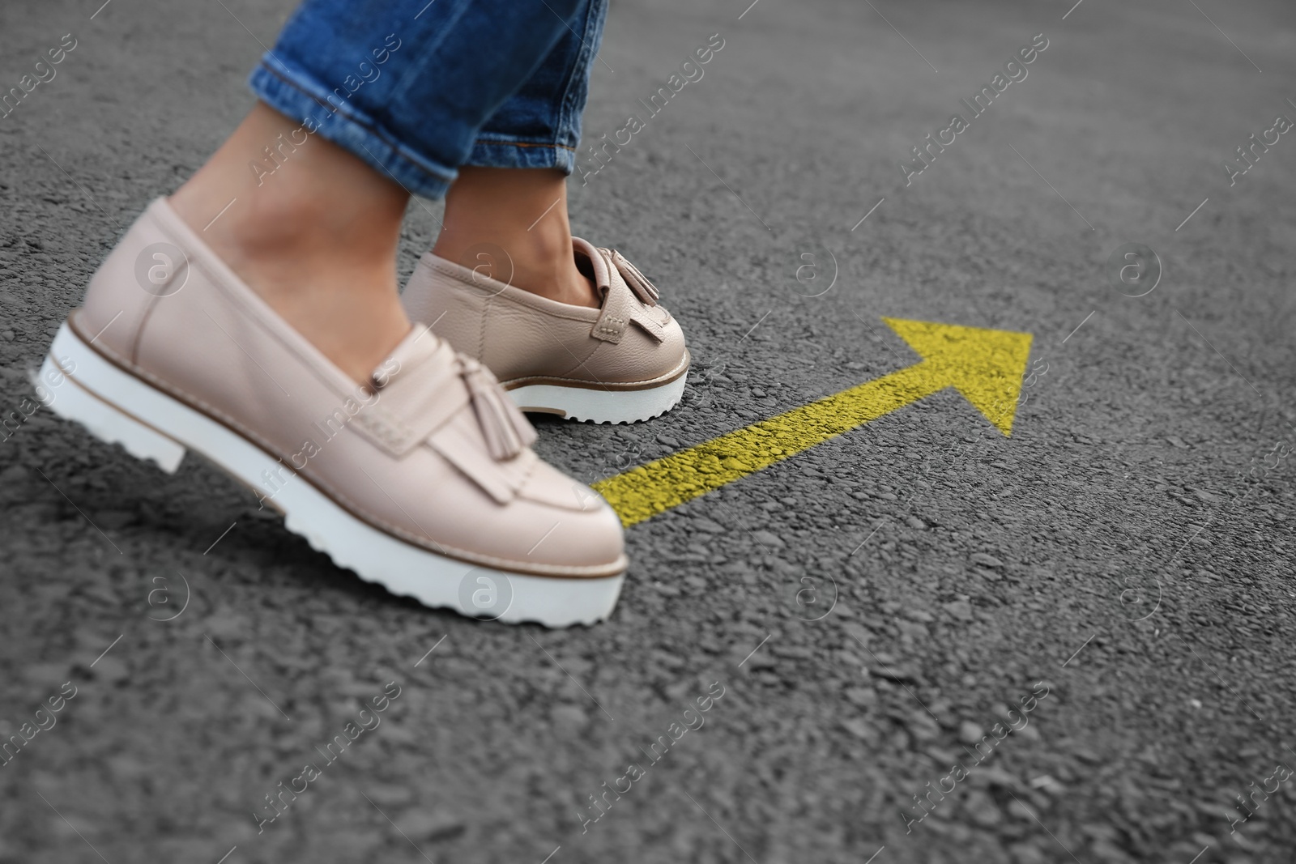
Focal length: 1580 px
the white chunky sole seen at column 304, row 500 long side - 255 millimeters
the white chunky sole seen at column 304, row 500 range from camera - 665 millimeters
